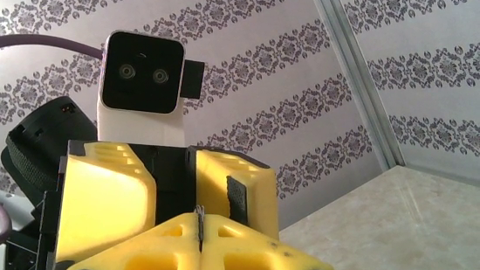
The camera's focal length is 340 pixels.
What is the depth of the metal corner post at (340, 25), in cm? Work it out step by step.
Physical span ≈ 4.4 cm
Edge pixels: (330, 30), (349, 22)
Span in the image = √((349 - 330)² + (30 - 22)²) = 21 px
Distance from the camera = focal length · physical span / span in the image = 340 · 4.4 / 21 = 71.2 cm
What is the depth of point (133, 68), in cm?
18.6
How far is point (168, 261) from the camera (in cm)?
7.1
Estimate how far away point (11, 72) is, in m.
0.671
